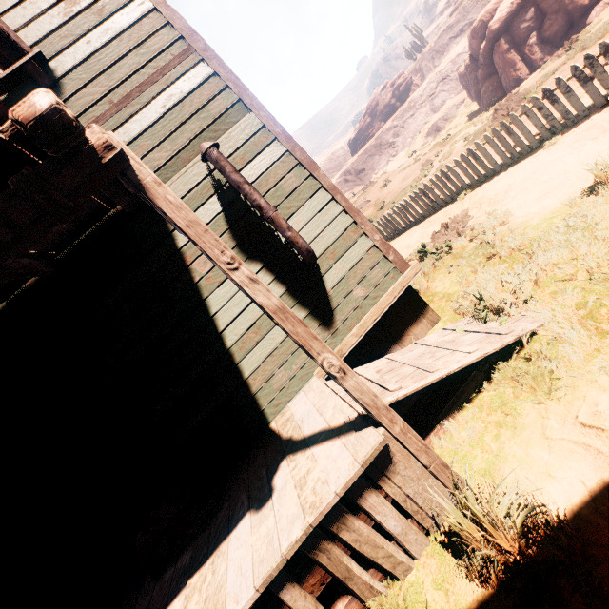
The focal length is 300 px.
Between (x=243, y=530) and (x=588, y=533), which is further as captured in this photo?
(x=243, y=530)

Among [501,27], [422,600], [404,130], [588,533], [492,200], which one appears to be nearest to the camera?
[588,533]

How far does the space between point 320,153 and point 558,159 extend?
7939 cm

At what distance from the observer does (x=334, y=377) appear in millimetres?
2184

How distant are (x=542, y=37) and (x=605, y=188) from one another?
2109 cm

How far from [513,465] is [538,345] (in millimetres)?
1209

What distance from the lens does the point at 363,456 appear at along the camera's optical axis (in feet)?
6.94

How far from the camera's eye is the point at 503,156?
312 inches

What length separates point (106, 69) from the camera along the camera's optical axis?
11.9ft

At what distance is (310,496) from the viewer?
220cm

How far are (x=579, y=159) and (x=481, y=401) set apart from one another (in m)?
5.03

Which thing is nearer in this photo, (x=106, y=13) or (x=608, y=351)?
(x=608, y=351)

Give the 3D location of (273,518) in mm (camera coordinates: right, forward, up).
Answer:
(-238, 2340, -1642)

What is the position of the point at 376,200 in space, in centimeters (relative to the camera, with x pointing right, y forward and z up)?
(632, 2680, 917)

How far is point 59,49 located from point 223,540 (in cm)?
550

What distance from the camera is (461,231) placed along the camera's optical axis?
21.1ft

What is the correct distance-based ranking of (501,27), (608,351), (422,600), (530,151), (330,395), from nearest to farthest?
1. (422,600)
2. (608,351)
3. (330,395)
4. (530,151)
5. (501,27)

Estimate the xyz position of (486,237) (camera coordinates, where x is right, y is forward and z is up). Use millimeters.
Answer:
(3079, 5145, 1133)

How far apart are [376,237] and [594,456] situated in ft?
10.2

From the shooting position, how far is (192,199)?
379 cm

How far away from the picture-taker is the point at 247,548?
90.4 inches

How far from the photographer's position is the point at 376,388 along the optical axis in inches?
115

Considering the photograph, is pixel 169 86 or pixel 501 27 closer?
pixel 169 86
